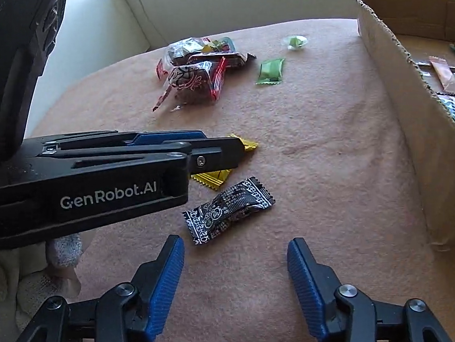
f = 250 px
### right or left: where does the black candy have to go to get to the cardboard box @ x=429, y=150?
right

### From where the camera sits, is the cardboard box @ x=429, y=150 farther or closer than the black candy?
closer

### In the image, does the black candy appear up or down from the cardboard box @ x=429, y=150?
down

